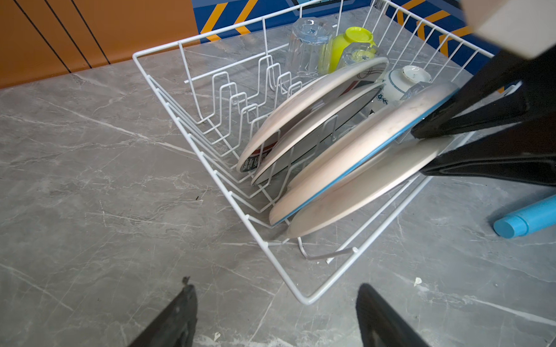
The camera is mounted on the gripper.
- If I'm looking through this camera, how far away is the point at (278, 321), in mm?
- Close to 236 millimeters.
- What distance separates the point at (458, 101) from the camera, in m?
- It's 0.133 meters away.
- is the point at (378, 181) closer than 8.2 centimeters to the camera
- nope
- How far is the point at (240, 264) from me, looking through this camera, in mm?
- Around 263 millimeters.
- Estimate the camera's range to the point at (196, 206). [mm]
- It's 297 millimeters away.
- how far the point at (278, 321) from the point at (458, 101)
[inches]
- Best guess: 9.9 inches.
